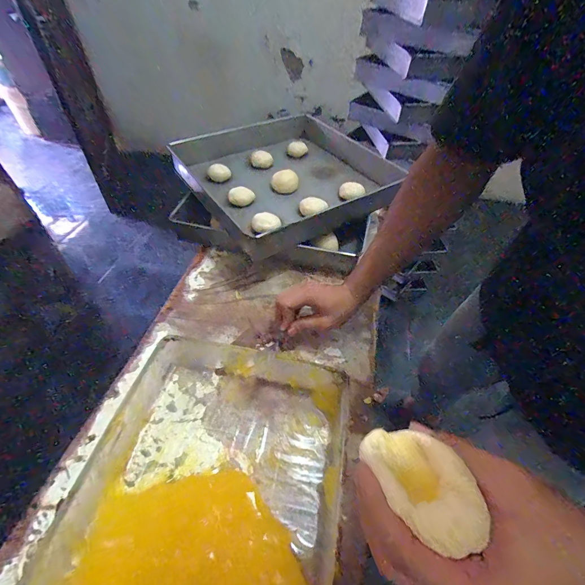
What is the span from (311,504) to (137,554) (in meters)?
0.199

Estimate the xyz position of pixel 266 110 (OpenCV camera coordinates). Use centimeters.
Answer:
(-7.5, -51.5, 90.8)

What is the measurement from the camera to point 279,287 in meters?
0.641

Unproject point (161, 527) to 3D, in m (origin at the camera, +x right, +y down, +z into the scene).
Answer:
(-0.152, 0.272, 0.370)

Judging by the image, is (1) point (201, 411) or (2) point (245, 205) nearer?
(1) point (201, 411)

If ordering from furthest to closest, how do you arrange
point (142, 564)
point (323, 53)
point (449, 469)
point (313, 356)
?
point (323, 53) → point (313, 356) → point (142, 564) → point (449, 469)

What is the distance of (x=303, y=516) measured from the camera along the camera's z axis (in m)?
0.385

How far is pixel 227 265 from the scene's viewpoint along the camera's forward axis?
2.231 feet

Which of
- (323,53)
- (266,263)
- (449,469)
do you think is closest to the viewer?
(449,469)

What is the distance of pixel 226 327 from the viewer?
0.570 m

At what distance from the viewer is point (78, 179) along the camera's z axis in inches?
21.32

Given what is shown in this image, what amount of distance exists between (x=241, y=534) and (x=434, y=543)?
0.943ft

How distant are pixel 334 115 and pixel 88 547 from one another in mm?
1118

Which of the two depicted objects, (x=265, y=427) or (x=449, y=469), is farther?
(x=265, y=427)

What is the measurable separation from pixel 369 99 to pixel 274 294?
0.794m

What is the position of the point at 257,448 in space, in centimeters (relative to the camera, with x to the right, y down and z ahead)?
(-4.7, 21.3, 43.6)

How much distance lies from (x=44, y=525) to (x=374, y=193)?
0.723 m

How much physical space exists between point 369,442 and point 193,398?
33.0 centimetres

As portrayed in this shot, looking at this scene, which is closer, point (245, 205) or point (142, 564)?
point (142, 564)

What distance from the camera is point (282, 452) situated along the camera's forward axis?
0.435 meters

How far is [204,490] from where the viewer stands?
15.74 inches

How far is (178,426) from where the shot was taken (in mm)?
453

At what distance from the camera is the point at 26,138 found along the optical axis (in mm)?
431
